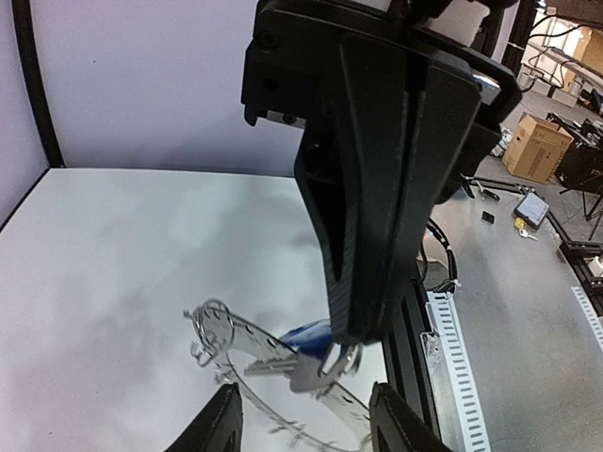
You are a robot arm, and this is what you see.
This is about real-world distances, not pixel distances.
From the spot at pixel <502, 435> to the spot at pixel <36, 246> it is 31 in.
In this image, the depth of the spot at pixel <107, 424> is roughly 11 in.
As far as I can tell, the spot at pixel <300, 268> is 19 in from the camera.
